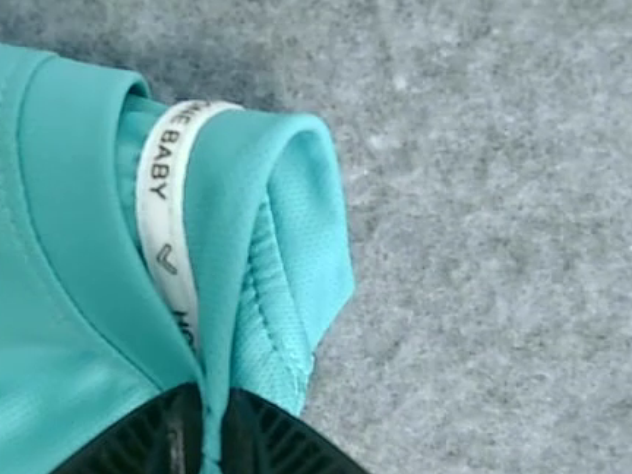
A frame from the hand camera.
estimated depth of the point at column 340, row 87 (mm): 160
the point at column 621, row 444 to the point at column 103, row 455 depth separation (mm): 79
sensor-to-point at column 486, row 2 distance (mm): 161
the point at column 619, row 234 distance to camera (mm): 170
